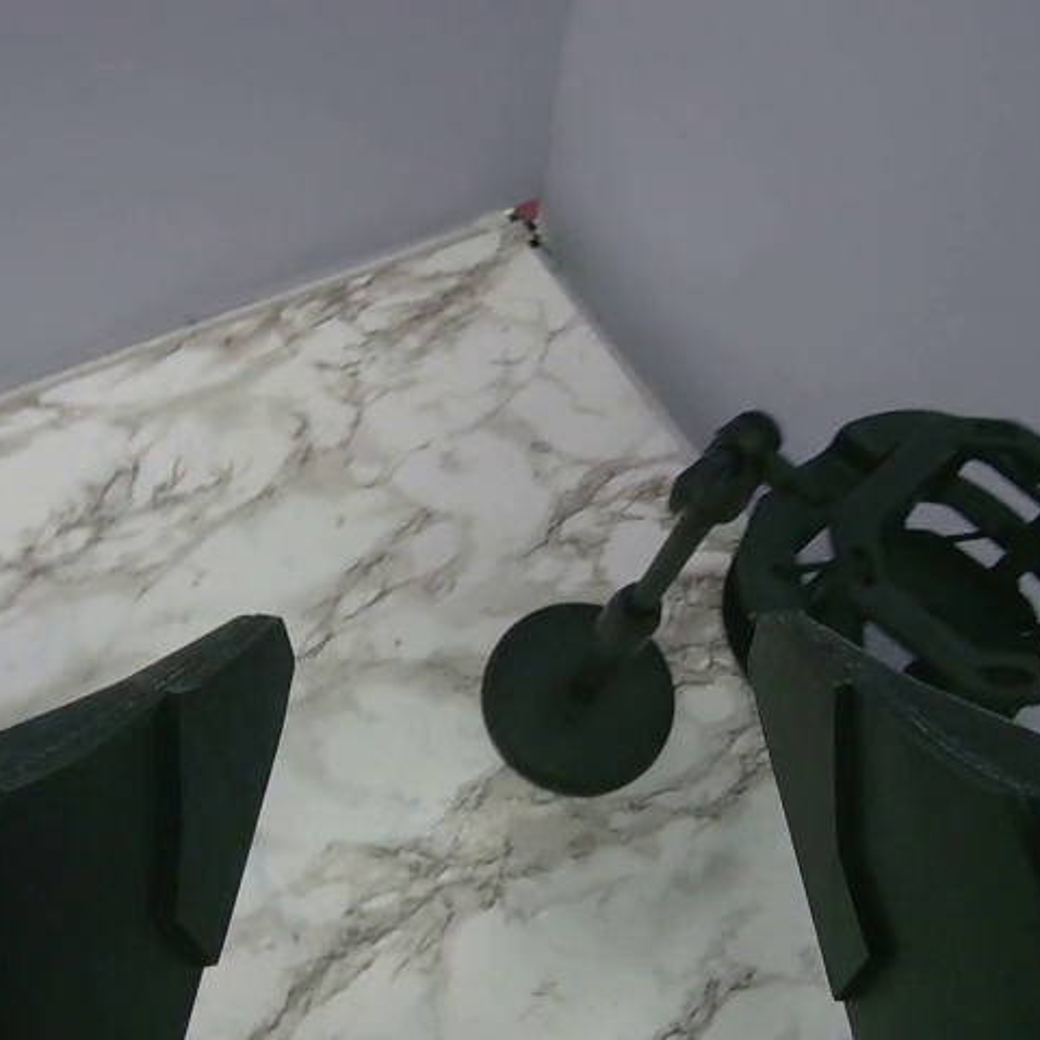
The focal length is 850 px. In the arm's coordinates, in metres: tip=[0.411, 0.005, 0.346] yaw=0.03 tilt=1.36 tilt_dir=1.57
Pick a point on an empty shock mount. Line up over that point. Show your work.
Empty shock mount: pixel (939, 555)
Going straight down, the gripper lands at: (463, 864)
Gap right in the image ≈ 0.130 m
Gap up in the image ≈ 0.055 m
Image right, in the arm's axes = (cos(yaw), sin(yaw)) = (cos(0.03), sin(0.03)) = (1.000, 0.030)
Image up, in the arm's axes = (-sin(yaw), cos(yaw)) = (-0.030, 1.000)
Move = gap right · image right + gap up · image up = 0.130 · (1.000, 0.030) + 0.055 · (-0.030, 1.000) = (0.128, 0.059) m
Target = tip + move = (0.411, 0.005) + (0.128, 0.059) = (0.539, 0.064) m
Distance to move = √(0.128² + 0.059²) = 0.141 m
Lined up already (within 0.02 m)? 0.141 ≥ 0.02, so no
